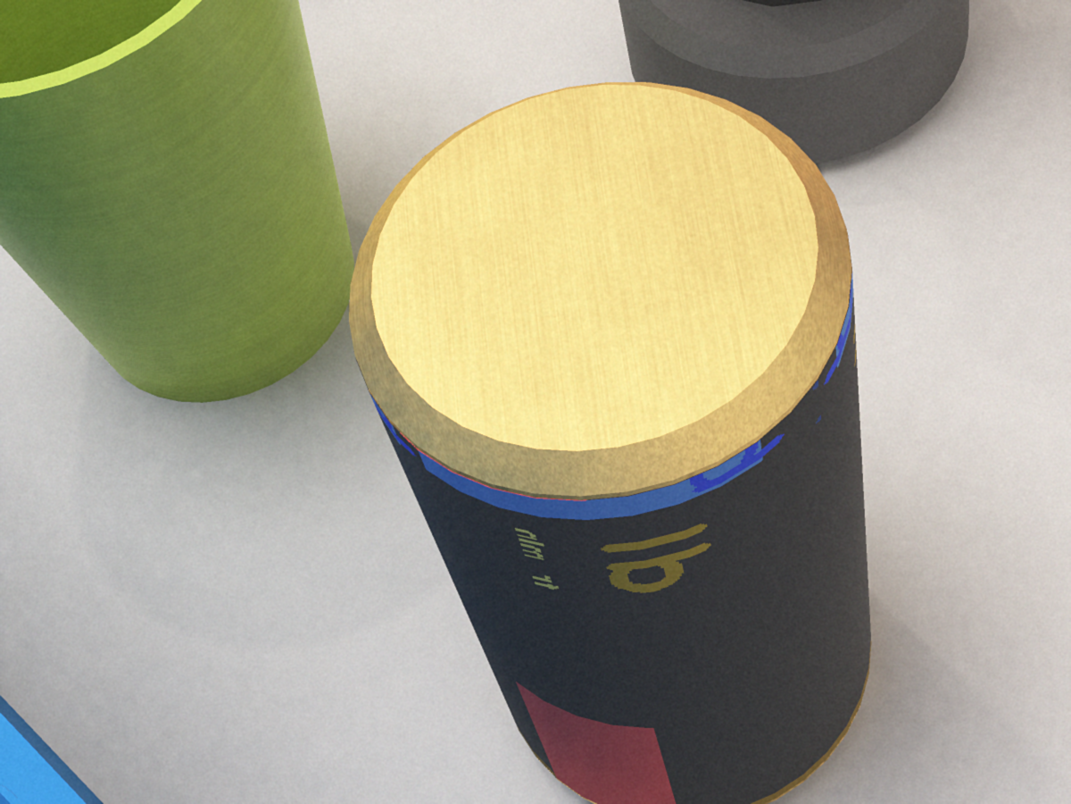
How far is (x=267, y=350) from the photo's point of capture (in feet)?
1.276

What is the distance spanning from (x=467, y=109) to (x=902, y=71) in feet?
0.323

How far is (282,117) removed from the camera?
346 mm

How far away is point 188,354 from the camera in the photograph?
0.381 metres

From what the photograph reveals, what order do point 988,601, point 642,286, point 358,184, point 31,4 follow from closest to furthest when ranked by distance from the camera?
point 642,286
point 988,601
point 31,4
point 358,184

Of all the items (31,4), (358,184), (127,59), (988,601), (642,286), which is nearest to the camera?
(642,286)

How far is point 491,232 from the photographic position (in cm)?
25.5

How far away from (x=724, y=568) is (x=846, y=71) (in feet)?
0.504

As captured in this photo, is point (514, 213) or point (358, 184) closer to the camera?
point (514, 213)

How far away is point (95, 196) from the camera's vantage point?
1.081 ft

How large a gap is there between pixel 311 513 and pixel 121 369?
52mm

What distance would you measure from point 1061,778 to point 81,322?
0.657 ft

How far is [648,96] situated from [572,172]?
1.6 centimetres

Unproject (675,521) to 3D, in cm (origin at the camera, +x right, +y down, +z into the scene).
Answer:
(1.7, 1.5, 24.4)

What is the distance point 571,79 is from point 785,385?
206 mm

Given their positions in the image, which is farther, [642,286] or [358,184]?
[358,184]

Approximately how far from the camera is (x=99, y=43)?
39.2 cm

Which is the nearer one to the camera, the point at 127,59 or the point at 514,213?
the point at 514,213

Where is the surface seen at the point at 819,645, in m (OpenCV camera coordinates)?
(0.043, 0.037, 0.296)

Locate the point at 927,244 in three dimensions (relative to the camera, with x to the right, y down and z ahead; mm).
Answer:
(79, -32, 391)

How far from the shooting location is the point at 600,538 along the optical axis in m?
0.245

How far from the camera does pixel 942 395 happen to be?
14.65 inches

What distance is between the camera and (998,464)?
362 millimetres
